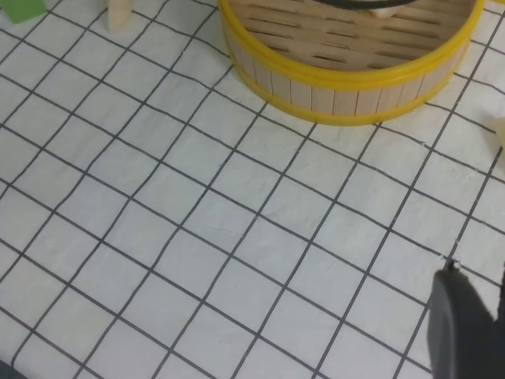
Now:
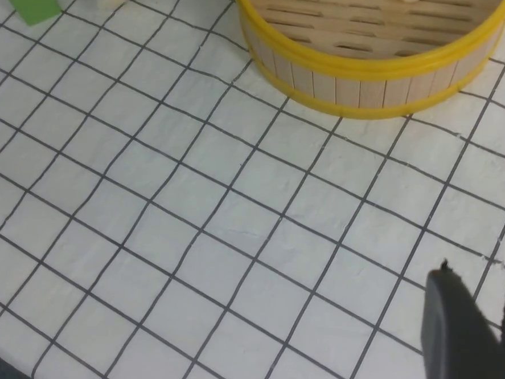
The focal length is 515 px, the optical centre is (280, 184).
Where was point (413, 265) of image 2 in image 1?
[378, 263]
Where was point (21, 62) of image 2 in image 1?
[6, 60]
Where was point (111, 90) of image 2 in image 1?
[95, 90]
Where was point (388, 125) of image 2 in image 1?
[359, 132]
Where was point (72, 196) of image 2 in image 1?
[54, 191]
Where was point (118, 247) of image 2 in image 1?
[98, 241]
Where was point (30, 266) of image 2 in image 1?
[11, 258]
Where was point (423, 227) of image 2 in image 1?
[388, 228]
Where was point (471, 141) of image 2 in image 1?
[434, 149]
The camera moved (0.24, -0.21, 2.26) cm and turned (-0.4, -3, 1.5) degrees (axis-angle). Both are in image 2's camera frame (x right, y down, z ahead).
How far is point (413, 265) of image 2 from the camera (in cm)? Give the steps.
Same point in image 1: (378, 263)
Lens distortion: small
Without the rotation = (378, 263) rotated by (0.4, 3, -1.5) degrees = (408, 257)
Disparity in y = 257 - 265 = -8 px, too small to triangulate
Depth ≈ 36.6 cm
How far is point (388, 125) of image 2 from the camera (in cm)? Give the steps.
Same point in image 1: (359, 132)
Lens distortion: small
Without the rotation = (359, 132) rotated by (0.4, 3, -1.5) degrees = (385, 125)
Disparity in x = 385 - 388 = -3 px, too small to triangulate
Depth ≈ 41.4 cm
